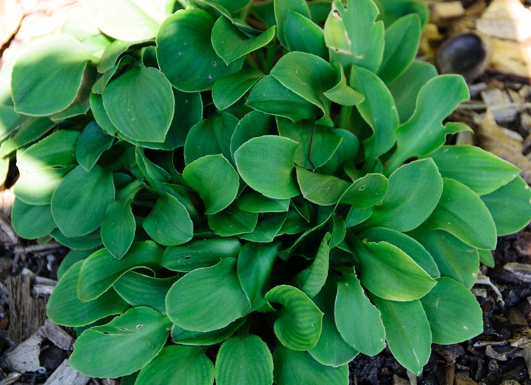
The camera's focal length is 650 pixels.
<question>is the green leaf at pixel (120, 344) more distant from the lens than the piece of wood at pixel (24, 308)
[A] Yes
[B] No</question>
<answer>B</answer>
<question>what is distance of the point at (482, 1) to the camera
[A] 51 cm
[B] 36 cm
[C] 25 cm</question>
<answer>A</answer>
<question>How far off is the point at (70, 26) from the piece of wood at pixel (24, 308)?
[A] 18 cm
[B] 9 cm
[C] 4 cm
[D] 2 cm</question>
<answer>A</answer>
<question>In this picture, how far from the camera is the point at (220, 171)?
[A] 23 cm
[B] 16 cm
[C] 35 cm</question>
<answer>C</answer>
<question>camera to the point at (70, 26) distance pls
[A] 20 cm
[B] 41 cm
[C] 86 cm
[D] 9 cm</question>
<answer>B</answer>
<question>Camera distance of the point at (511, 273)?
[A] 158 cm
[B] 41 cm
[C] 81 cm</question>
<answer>B</answer>
